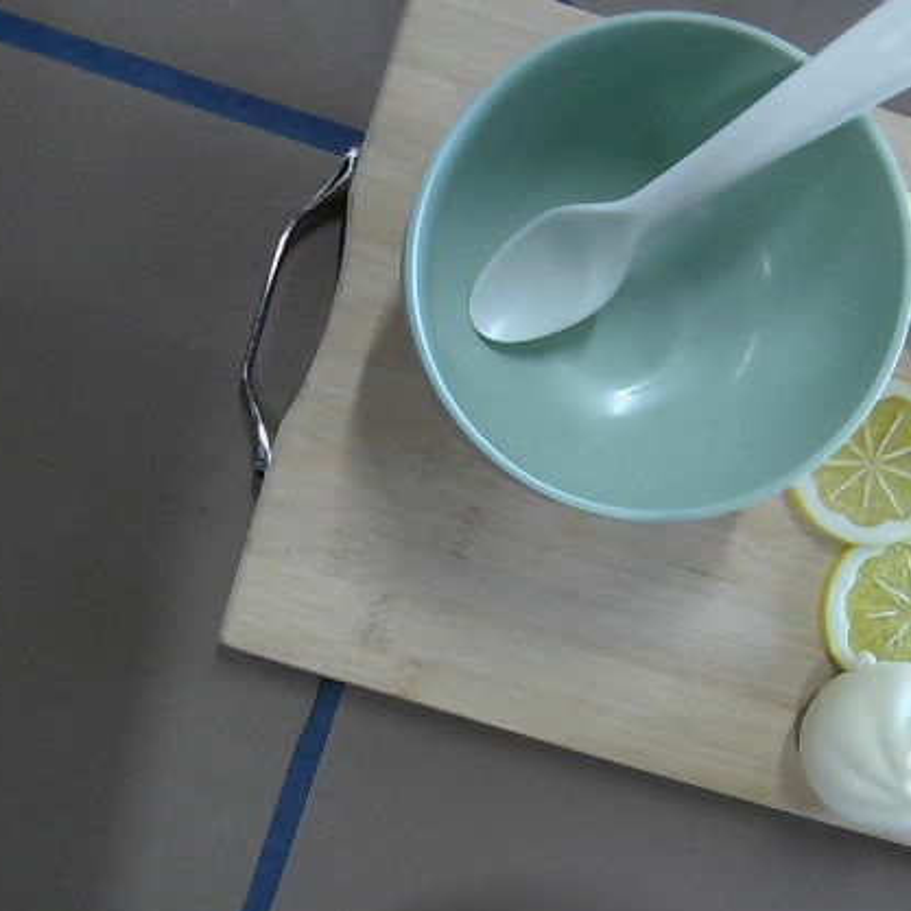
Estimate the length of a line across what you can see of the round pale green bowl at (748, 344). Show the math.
True size ≈ 13.5 cm
Edges: (483, 92), (836, 445)
Size in pixels = sqrt((836 - 483)^2 + (445 - 92)^2) = 499 px
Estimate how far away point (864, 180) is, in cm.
27.8
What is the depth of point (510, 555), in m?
0.350
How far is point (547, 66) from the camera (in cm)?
27.2
